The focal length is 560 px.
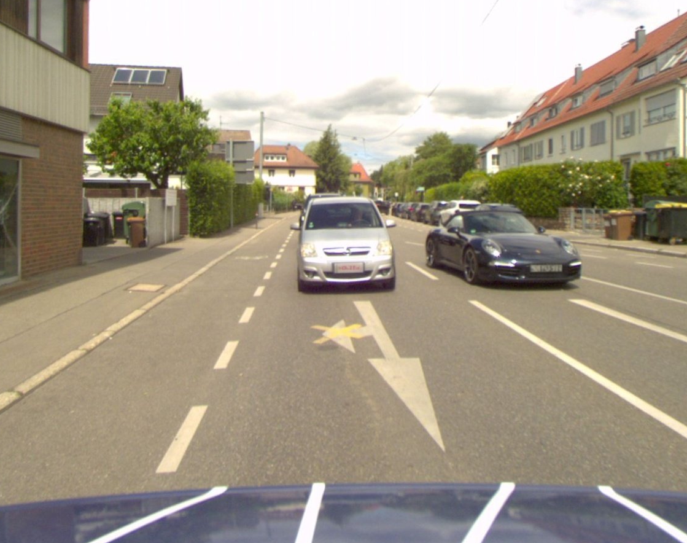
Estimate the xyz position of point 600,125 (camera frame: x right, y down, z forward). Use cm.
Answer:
(1761, -1021, 3846)

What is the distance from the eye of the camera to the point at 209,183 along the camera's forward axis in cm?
2149

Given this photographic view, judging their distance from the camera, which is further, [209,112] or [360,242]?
[209,112]

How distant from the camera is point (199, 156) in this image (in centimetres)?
2318

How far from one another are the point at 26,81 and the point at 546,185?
79.8ft

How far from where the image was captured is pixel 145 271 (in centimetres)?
1287

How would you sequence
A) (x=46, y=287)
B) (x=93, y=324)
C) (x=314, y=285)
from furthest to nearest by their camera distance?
(x=46, y=287)
(x=314, y=285)
(x=93, y=324)

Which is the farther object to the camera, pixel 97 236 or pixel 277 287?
pixel 97 236

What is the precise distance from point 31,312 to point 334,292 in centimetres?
475

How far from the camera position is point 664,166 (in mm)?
26469

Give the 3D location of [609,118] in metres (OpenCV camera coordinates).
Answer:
(17.72, -10.41, 37.42)

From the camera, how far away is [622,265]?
14183 mm

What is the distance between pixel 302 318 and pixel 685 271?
9.72 m

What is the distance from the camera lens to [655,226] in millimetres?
19720

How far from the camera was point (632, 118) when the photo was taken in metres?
34.1

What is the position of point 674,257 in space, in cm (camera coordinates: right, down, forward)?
(926, -50, 1627)

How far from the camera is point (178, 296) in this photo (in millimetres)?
10011

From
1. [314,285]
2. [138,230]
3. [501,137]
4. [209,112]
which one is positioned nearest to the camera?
[314,285]

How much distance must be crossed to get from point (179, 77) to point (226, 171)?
56.5 ft

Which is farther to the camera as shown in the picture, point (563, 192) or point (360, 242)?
point (563, 192)

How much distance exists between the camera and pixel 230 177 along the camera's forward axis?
2487 cm

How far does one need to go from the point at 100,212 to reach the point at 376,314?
16596mm

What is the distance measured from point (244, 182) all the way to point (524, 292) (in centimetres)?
2142
